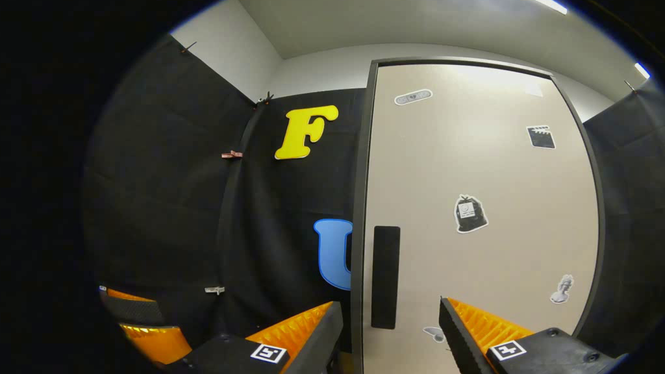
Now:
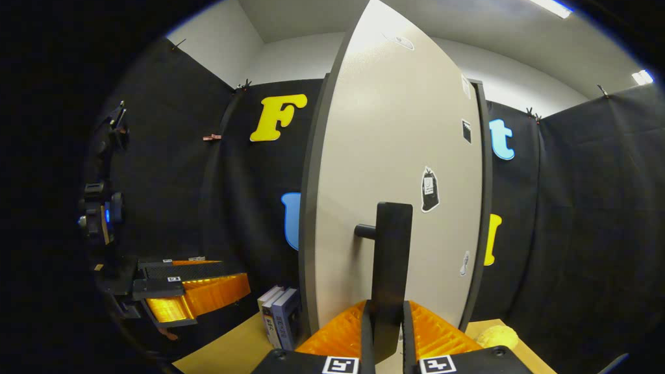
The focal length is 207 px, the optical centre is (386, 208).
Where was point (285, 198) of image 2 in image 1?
[319, 225]
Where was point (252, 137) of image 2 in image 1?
[278, 154]
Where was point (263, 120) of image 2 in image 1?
[289, 135]
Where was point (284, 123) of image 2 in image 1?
[313, 137]
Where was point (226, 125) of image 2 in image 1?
[248, 142]
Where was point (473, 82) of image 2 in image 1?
[544, 74]
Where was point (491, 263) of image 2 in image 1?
hidden
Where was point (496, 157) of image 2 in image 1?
hidden
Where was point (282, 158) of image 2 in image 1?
[313, 179]
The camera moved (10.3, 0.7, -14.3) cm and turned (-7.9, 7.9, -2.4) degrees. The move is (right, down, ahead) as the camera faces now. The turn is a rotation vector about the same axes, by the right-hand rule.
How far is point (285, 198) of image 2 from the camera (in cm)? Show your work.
In image 1: (319, 225)
Lens distortion: too large to triangulate
Depth by eye: about 86.6 cm
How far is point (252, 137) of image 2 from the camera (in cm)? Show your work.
In image 1: (278, 154)
Lens distortion: too large to triangulate
Depth by eye: about 85.4 cm
